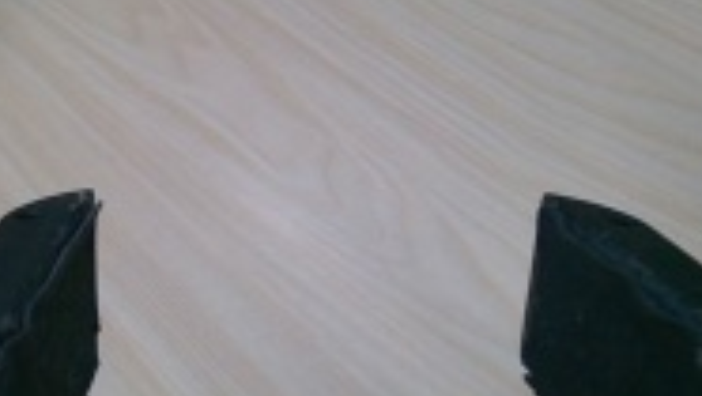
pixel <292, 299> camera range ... 30.8 cm.
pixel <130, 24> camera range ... 40.6 cm.
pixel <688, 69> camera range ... 37.5 cm.
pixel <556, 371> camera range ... 9.6 cm.
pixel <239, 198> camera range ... 33.8 cm.
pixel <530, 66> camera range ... 37.9 cm.
